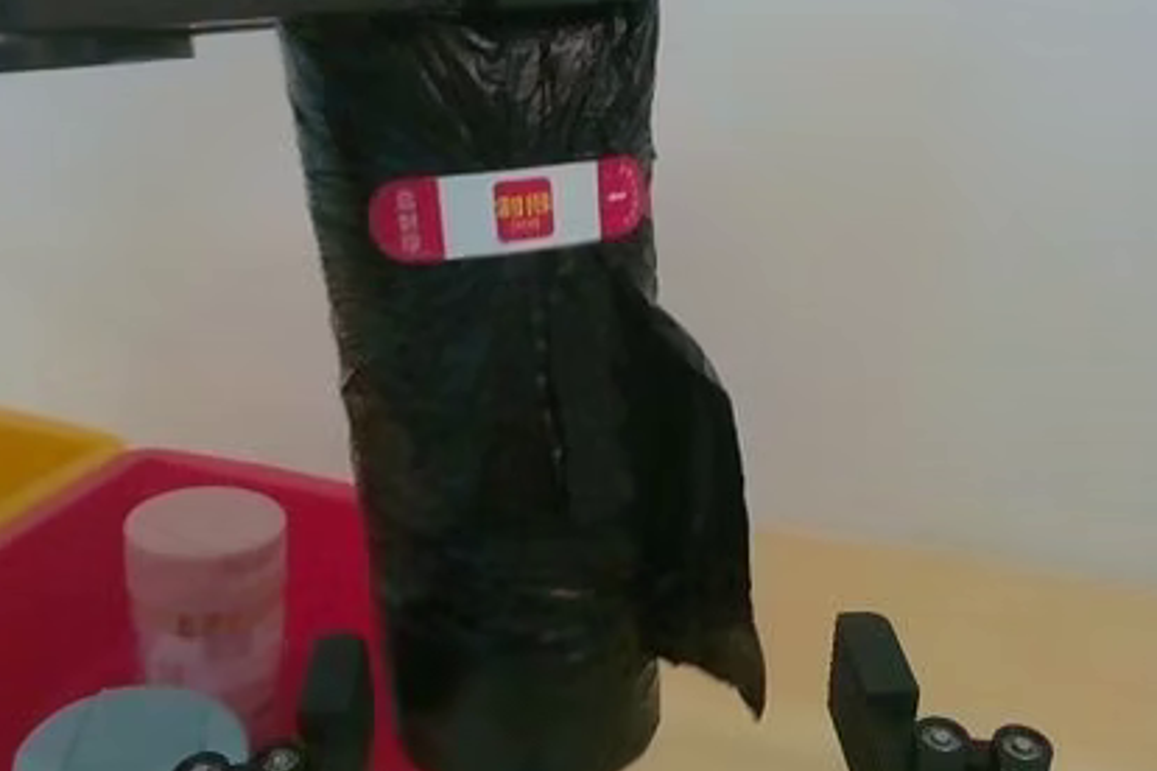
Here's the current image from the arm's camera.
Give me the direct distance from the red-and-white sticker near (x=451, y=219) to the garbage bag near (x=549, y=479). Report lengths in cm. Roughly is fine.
4 cm.
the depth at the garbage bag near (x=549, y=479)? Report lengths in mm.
145 mm.
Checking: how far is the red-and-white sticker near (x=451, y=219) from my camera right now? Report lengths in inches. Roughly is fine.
5 in.
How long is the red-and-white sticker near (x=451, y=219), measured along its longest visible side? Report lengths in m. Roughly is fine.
0.03 m.
